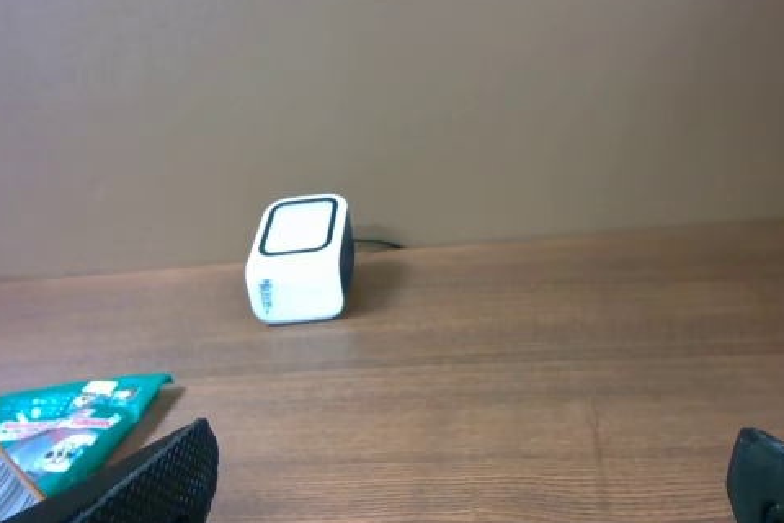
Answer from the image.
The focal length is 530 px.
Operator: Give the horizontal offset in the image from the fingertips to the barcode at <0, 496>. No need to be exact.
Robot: Left: 19 centimetres
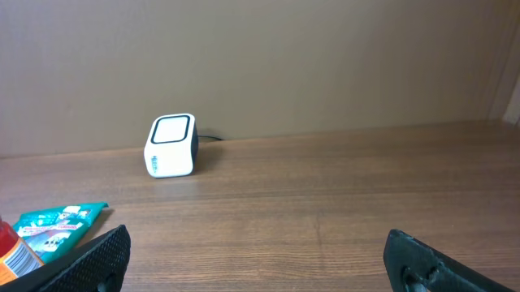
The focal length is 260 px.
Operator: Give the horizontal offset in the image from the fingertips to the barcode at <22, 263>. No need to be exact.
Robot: Left: 19 centimetres
